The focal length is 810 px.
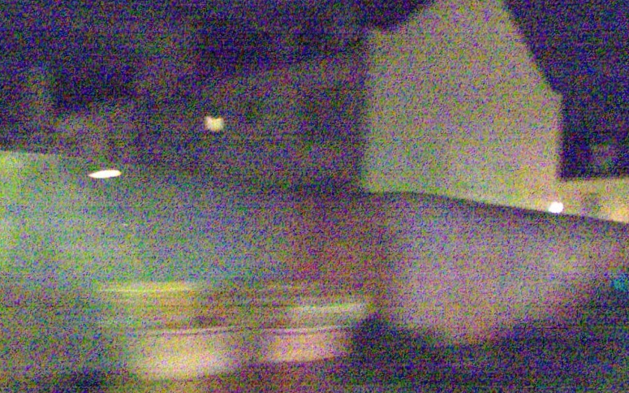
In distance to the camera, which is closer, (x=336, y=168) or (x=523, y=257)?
(x=523, y=257)

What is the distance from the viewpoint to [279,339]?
5123 millimetres

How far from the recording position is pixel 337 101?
23386mm

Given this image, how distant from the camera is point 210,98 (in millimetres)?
27691

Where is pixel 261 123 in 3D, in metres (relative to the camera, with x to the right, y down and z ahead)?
(-1.66, -2.21, 25.57)

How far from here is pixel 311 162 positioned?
23.8m

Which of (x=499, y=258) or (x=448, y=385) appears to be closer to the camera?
(x=448, y=385)

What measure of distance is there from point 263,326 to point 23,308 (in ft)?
5.22

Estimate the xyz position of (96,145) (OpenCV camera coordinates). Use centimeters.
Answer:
(-884, -197, 3306)

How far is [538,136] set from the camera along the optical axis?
2799 centimetres

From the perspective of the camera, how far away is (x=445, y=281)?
748cm

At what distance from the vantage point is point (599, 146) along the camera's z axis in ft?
141

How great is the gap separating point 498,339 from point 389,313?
1.53m

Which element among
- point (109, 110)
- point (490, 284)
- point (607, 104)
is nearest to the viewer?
point (490, 284)

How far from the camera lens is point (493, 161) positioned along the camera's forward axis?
26.1 m

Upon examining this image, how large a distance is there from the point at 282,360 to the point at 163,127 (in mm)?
24539

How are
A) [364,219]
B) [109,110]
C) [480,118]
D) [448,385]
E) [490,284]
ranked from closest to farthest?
[448,385] < [364,219] < [490,284] < [480,118] < [109,110]

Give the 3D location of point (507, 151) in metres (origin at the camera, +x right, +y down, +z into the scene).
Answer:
(6.37, -1.40, 26.73)

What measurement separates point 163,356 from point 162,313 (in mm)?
254

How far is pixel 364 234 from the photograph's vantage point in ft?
23.8

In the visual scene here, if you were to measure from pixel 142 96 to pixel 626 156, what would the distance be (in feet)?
84.5

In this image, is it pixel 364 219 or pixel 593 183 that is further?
pixel 593 183

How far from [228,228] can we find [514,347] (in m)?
3.19
